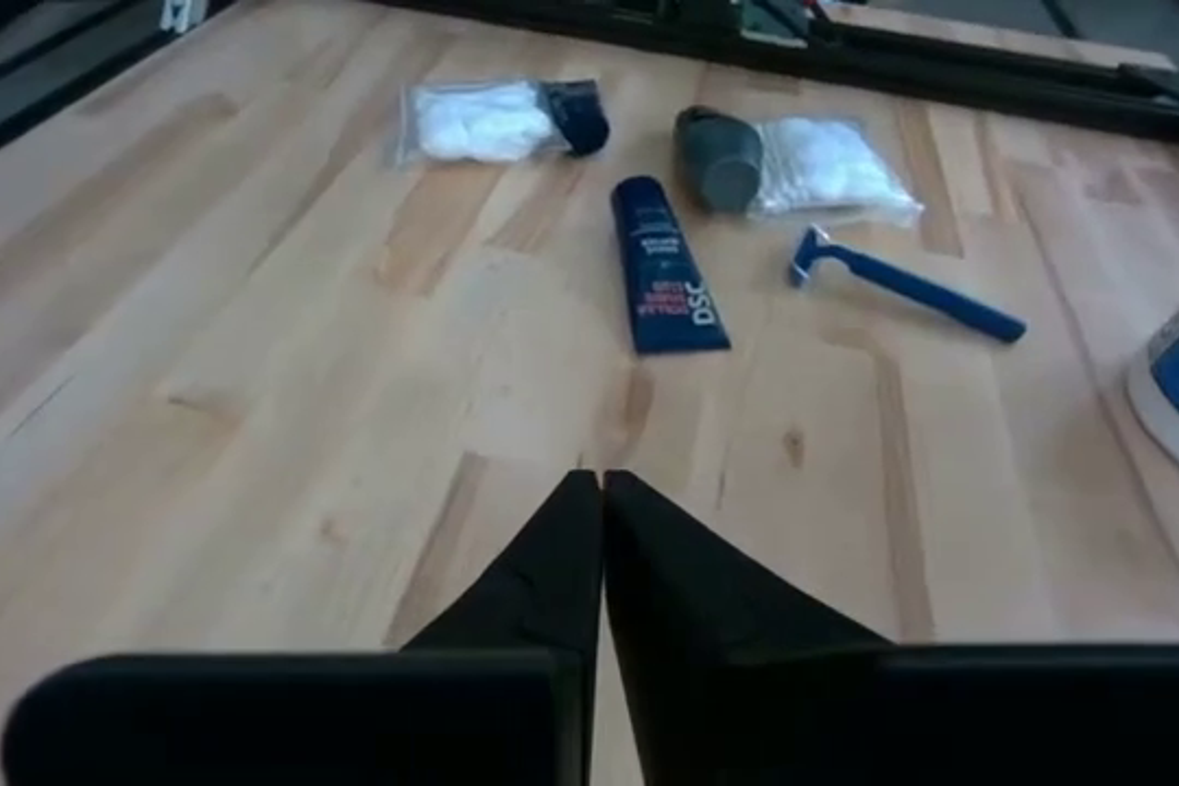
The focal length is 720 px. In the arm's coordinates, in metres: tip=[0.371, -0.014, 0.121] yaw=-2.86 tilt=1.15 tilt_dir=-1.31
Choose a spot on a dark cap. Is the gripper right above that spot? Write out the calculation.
Dark cap: pixel (577, 116)
Going straight down, the gripper lands at: (564, 779)
Offset right in the picture ≈ 0.010 m
Offset up in the picture ≈ 0.349 m
Picture right, in the arm's axes = (cos(yaw), sin(yaw)) = (cos(-2.86), sin(-2.86)) = (-0.961, -0.278)
Picture up, in the arm's axes = (-sin(yaw), cos(yaw)) = (0.278, -0.961)
Move = offset right × picture right + offset up × picture up = 0.010 × (-0.961, -0.278) + 0.349 × (0.278, -0.961) = (0.087, -0.338) m
Goal = tip + move = (0.371, -0.014) + (0.087, -0.338) = (0.458, -0.352) m
Distance to move = √(0.087² + (-0.338)²) = 0.349 m
Lined up (within 0.02 m)? 0.349 ≥ 0.02, so no
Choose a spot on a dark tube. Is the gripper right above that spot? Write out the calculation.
Dark tube: pixel (667, 260)
Going straight down, the gripper lands at: (564, 779)
Offset right in the picture ≈ 0.050 m
Offset up in the picture ≈ 0.221 m
Picture right, in the arm's axes = (cos(yaw), sin(yaw)) = (cos(-2.86), sin(-2.86)) = (-0.961, -0.278)
Picture up, in the arm's axes = (-sin(yaw), cos(yaw)) = (0.278, -0.961)
Move = offset right × picture right + offset up × picture up = 0.050 × (-0.961, -0.278) + 0.221 × (0.278, -0.961) = (0.013, -0.226) m
Goal = tip + move = (0.371, -0.014) + (0.013, -0.226) = (0.384, -0.240) m
Distance to move = √(0.013² + (-0.226)²) = 0.226 m
Lined up (within 0.02 m)? 0.226 ≥ 0.02, so no
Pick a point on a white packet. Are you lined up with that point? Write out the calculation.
White packet: pixel (837, 162)
Going straight down, the gripper lands at: (564, 779)
Offset right in the picture ≈ 0.159 m
Offset up in the picture ≈ 0.315 m
Picture right, in the arm's axes = (cos(yaw), sin(yaw)) = (cos(-2.86), sin(-2.86)) = (-0.961, -0.278)
Picture up, in the arm's axes = (-sin(yaw), cos(yaw)) = (0.278, -0.961)
Move = offset right × picture right + offset up × picture up = 0.159 × (-0.961, -0.278) + 0.315 × (0.278, -0.961) = (-0.065, -0.347) m
Goal = tip + move = (0.371, -0.014) + (-0.065, -0.347) = (0.306, -0.361) m
Distance to move = √((-0.065)² + (-0.347)²) = 0.353 m
Lined up (within 0.02 m)? 0.353 ≥ 0.02, so no
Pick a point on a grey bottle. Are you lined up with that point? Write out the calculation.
Grey bottle: pixel (719, 160)
Going straight down, the gripper lands at: (564, 779)
Offset right in the picture ≈ 0.083 m
Offset up in the picture ≈ 0.285 m
Picture right, in the arm's axes = (cos(yaw), sin(yaw)) = (cos(-2.86), sin(-2.86)) = (-0.961, -0.278)
Picture up, in the arm's axes = (-sin(yaw), cos(yaw)) = (0.278, -0.961)
Move = offset right × picture right + offset up × picture up = 0.083 × (-0.961, -0.278) + 0.285 × (0.278, -0.961) = (-0.001, -0.297) m
Goal = tip + move = (0.371, -0.014) + (-0.001, -0.297) = (0.370, -0.311) m
Distance to move = √((-0.001)² + (-0.297)²) = 0.297 m
Lined up (within 0.02 m)? 0.297 ≥ 0.02, so no
